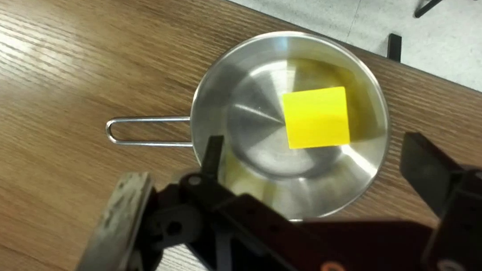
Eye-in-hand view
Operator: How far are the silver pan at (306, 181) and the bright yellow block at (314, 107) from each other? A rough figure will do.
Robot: Just about 7 cm.
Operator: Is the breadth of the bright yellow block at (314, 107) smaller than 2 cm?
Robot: no
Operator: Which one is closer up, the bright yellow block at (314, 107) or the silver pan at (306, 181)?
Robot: The bright yellow block is closest.
